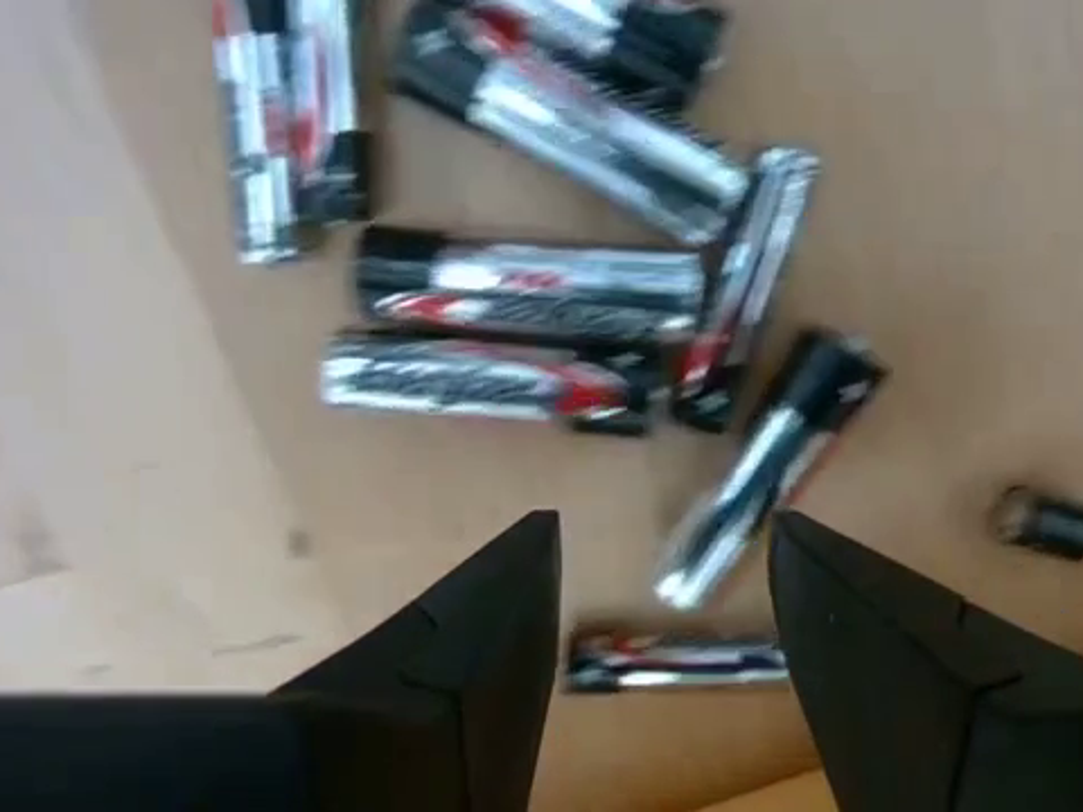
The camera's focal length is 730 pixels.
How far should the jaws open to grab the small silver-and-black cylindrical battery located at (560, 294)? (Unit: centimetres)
1.4 centimetres.
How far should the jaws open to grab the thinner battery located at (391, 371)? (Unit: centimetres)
1.1 centimetres.
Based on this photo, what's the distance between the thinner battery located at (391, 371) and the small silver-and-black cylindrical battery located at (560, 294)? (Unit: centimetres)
2.8 centimetres.
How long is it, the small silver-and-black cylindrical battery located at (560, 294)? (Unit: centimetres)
5.0 centimetres.
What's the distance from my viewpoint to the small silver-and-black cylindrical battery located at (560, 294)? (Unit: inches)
4.1 inches.
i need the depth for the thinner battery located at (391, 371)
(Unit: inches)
4.3 inches.
